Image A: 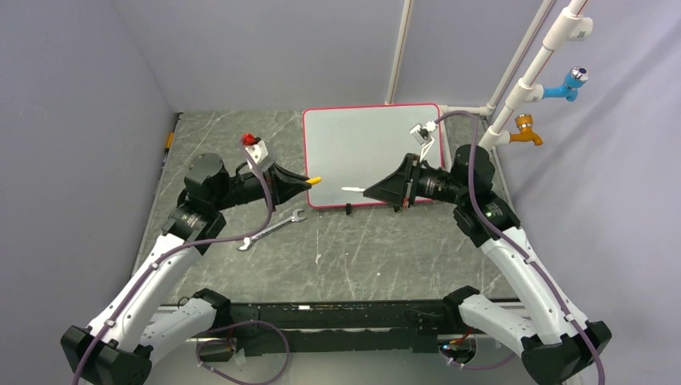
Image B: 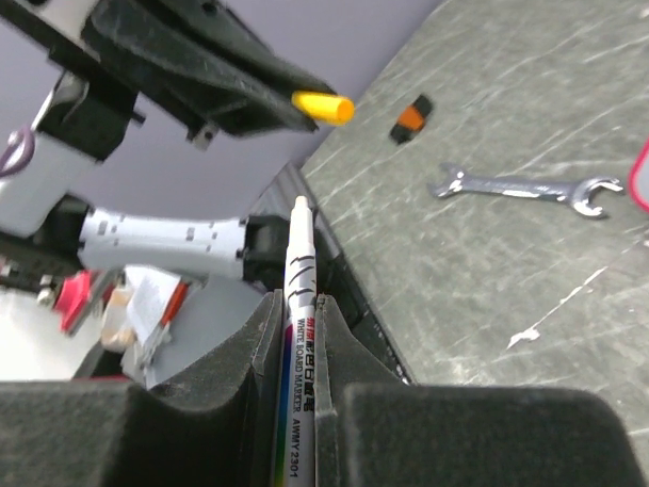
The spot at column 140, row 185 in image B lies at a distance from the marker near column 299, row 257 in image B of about 73 centimetres.
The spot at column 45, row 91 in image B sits 67 centimetres from the camera.
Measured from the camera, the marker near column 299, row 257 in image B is 15 centimetres away.
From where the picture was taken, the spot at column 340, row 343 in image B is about 10 centimetres away.
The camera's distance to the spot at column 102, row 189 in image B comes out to 79 centimetres.
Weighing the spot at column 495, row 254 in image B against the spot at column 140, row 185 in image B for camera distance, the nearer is the spot at column 495, row 254 in image B.
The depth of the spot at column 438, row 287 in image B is 53 centimetres.
